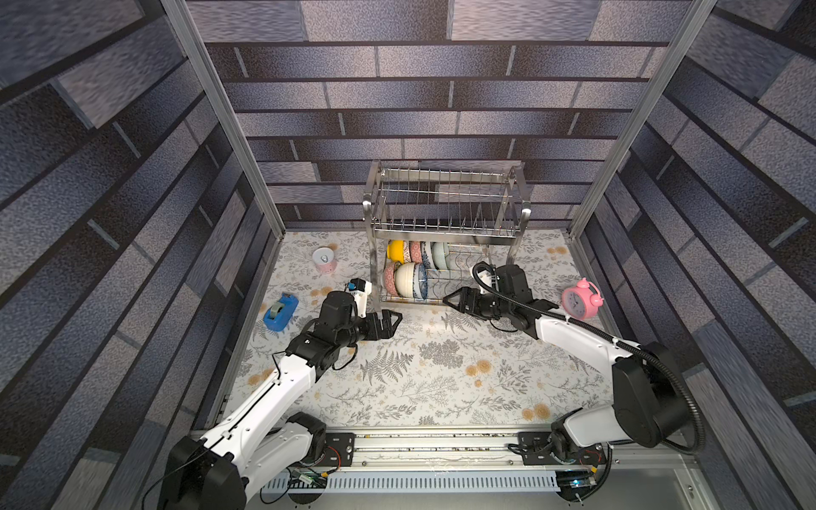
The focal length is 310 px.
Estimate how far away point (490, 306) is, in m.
0.75
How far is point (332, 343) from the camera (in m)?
0.62
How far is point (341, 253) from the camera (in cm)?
116.2
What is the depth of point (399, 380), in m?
0.87
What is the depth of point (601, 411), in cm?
55.2
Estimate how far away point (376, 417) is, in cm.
80.7
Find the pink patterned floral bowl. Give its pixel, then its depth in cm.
(389, 271), 94.3 cm
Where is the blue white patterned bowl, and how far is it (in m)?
(429, 252), 0.999 m
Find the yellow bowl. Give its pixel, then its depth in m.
(395, 249), 1.024 m
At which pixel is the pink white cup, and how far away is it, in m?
(323, 257), 1.077 m
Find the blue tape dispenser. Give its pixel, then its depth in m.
(282, 311), 0.961 m
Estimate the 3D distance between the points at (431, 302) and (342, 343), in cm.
43.2
